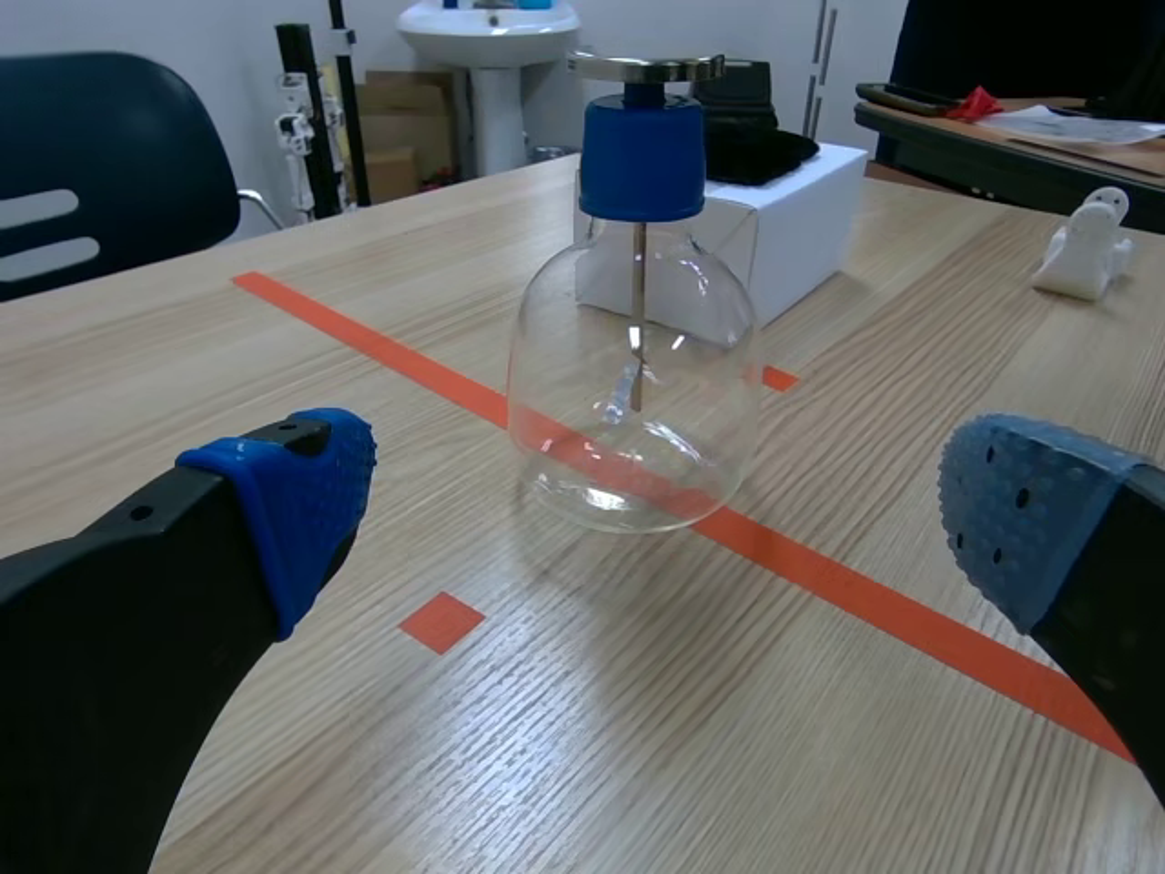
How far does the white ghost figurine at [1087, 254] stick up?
62 mm.
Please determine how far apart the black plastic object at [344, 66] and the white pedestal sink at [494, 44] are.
851 mm.
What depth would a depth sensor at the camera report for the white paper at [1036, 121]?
833 mm.
